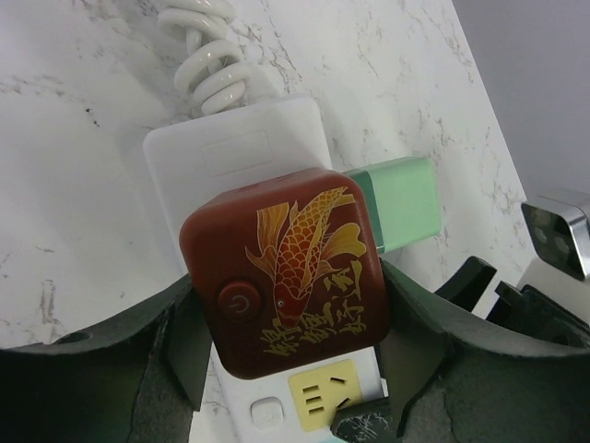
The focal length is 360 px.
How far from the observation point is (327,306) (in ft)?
0.367

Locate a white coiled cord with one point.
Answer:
[207, 55]

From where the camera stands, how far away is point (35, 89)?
0.490ft

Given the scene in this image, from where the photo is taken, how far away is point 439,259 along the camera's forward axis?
31.9 centimetres

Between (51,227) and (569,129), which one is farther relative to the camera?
(569,129)

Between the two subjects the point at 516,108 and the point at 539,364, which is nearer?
the point at 539,364

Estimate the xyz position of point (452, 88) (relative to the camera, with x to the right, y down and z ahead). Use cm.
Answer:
(13.8, -12.3, 32.6)

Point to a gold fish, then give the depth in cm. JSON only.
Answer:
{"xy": [287, 268], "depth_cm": 10.8}

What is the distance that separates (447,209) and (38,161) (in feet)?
0.984

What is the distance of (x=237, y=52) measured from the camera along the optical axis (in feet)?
0.572

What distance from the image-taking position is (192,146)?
6.12 inches

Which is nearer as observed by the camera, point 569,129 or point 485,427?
point 485,427

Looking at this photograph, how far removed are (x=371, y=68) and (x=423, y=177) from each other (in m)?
0.128

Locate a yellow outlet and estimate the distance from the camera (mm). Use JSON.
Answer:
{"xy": [318, 392], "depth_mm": 181}

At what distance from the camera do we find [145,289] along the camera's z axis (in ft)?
0.580

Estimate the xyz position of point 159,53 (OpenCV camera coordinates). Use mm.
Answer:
(-70, -84, 178)

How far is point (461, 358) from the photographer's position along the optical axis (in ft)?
0.218

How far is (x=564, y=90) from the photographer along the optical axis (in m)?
0.378

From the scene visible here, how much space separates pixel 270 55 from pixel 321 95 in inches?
1.66

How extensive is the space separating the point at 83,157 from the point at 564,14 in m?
0.421
